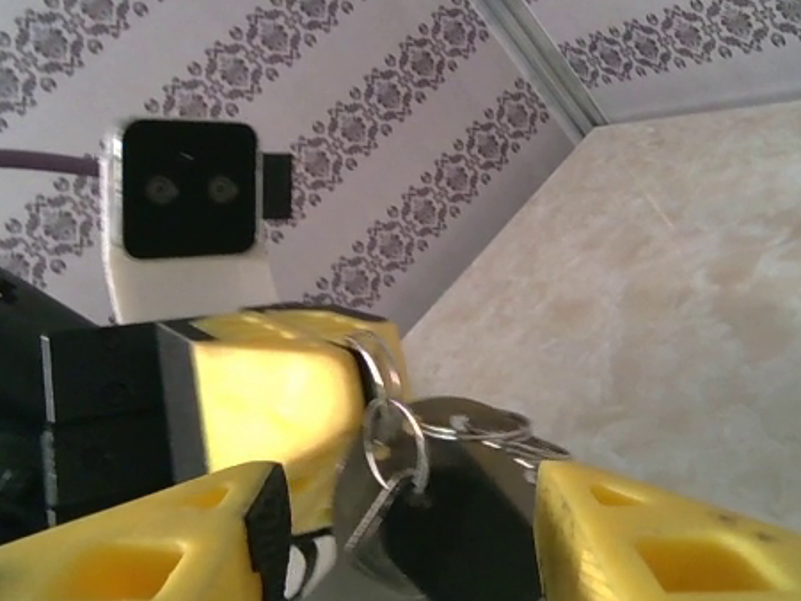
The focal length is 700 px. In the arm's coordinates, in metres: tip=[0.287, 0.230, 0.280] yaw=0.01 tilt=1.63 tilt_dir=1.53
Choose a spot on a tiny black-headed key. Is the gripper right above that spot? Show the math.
Tiny black-headed key: pixel (452, 571)
Spot straight below the gripper: below the picture
Error right in the picture ≈ -0.013 m
Error up in the picture ≈ 0.014 m
Picture right, in the arm's axes = (cos(yaw), sin(yaw)) = (cos(0.01), sin(0.01)) = (1.000, 0.010)
Picture up, in the arm's axes = (-sin(yaw), cos(yaw)) = (-0.010, 1.000)
Move = error right × picture right + error up × picture up = -0.013 × (1.000, 0.010) + 0.014 × (-0.010, 1.000) = (-0.013, 0.014) m
Target = tip + move = (0.287, 0.230) + (-0.013, 0.014) = (0.274, 0.244) m
Length of the move = √((-0.013)² + 0.014²) = 0.019 m
Lined up (within 0.02 m)? 0.019 < 0.02, so yes
